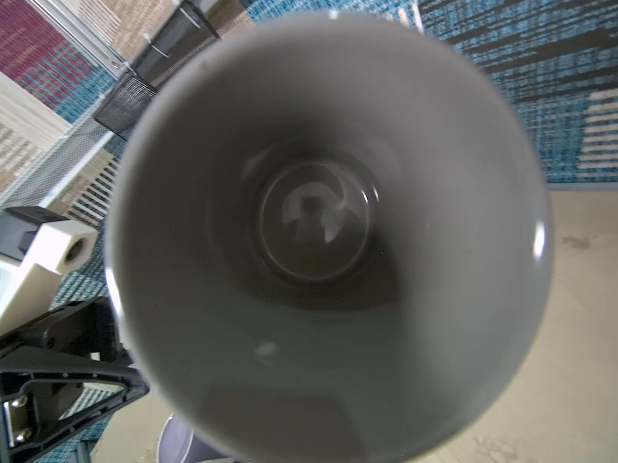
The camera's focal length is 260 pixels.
<question>The point at (102, 192) and the point at (41, 334): which one is nearer to the camera? Tell me briefly.</question>
<answer>Closer: the point at (41, 334)</answer>
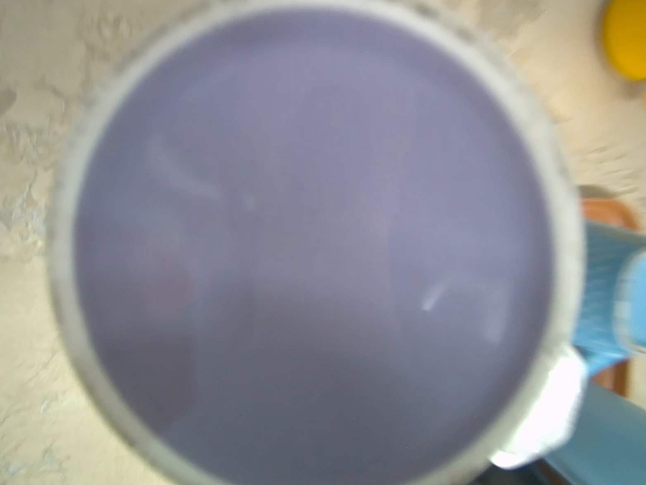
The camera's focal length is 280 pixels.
<question>The point at (317, 379) and the point at (593, 249): which one is nearer to the camera? Tell me briefly.</question>
<answer>Closer: the point at (317, 379)</answer>
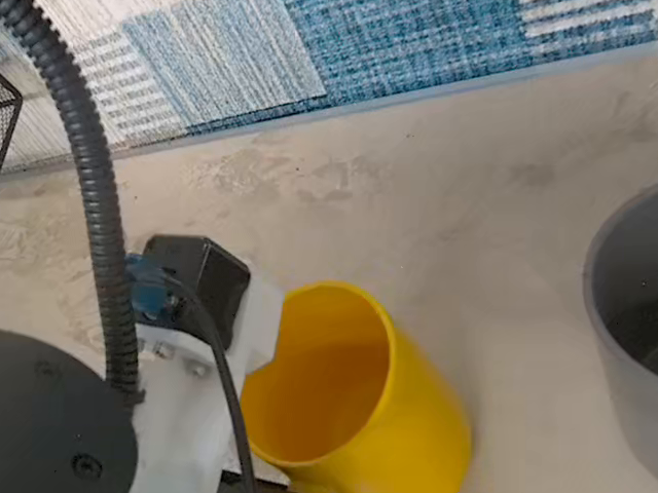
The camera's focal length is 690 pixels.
<question>The point at (648, 447) and the point at (191, 82): which one is nearer to the camera? Tell me briefly.</question>
<answer>Closer: the point at (648, 447)</answer>
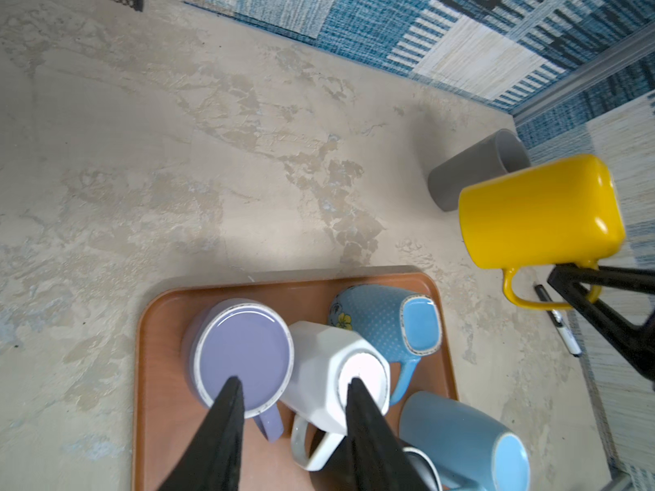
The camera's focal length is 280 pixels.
<question>The point at (232, 345) and the point at (151, 162): which one is nearer to the camera? Tell me briefly.</question>
<answer>Closer: the point at (232, 345)</answer>
